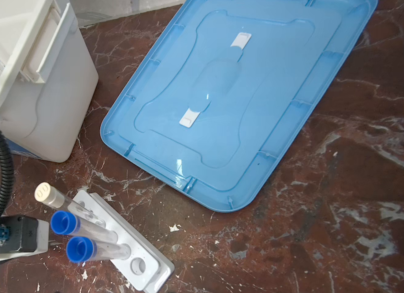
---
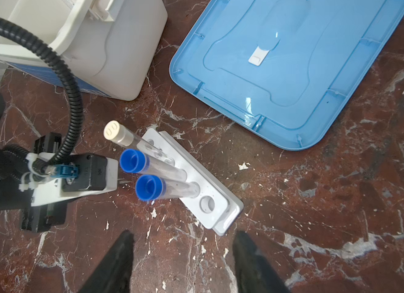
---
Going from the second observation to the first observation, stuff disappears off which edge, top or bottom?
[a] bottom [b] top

a

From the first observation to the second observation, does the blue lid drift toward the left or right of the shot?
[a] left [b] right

b

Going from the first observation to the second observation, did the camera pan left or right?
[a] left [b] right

a

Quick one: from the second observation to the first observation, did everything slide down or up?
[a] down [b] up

a

